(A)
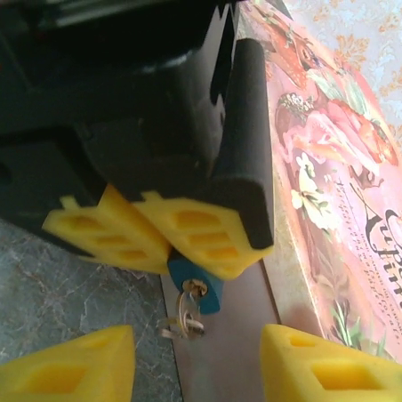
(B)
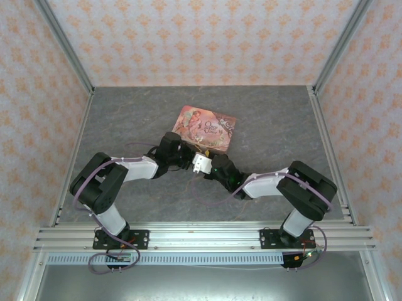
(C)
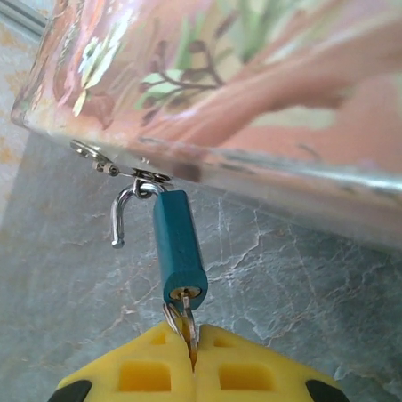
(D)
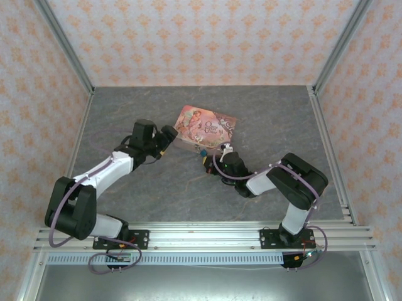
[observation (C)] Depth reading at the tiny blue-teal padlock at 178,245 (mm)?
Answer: 84 mm
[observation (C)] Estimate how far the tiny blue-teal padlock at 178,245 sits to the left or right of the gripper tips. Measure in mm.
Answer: left: 5 mm
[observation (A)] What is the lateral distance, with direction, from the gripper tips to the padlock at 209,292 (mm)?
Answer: right: 3 mm
